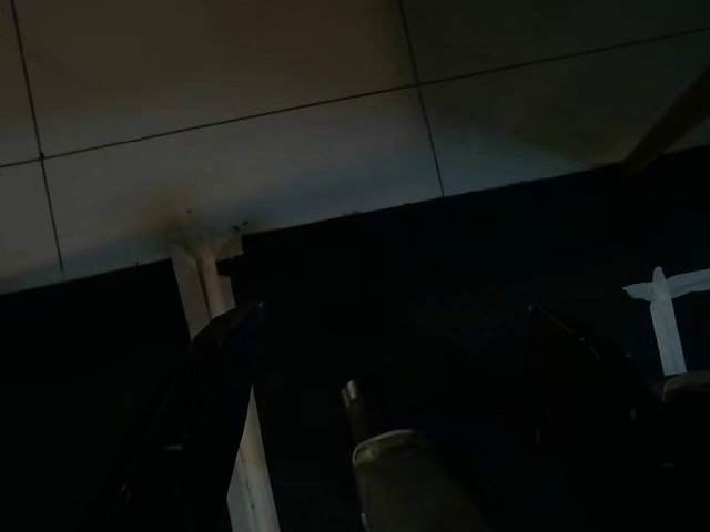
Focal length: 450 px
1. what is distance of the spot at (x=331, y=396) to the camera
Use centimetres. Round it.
45 centimetres
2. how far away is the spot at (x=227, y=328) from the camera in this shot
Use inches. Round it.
3 inches
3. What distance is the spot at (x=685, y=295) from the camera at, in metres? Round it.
0.45 metres
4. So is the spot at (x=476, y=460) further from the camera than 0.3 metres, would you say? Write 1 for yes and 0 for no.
1
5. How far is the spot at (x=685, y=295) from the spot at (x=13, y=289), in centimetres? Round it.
67 centimetres
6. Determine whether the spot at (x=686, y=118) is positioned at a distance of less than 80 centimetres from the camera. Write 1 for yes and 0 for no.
1
